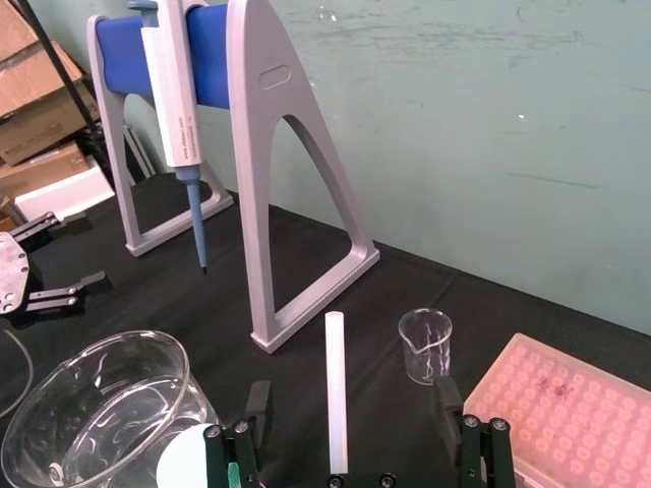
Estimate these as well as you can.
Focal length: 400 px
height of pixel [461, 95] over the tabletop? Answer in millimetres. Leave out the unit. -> 81
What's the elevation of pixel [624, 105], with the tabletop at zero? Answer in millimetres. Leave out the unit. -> 84
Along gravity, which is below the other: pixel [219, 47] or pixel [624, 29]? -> pixel [624, 29]
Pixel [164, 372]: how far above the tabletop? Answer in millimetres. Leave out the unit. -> 89
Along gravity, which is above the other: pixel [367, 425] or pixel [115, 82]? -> pixel [115, 82]
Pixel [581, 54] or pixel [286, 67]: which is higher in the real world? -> pixel [286, 67]
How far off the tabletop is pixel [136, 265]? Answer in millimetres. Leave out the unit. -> 0
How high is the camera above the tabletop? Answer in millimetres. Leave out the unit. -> 285
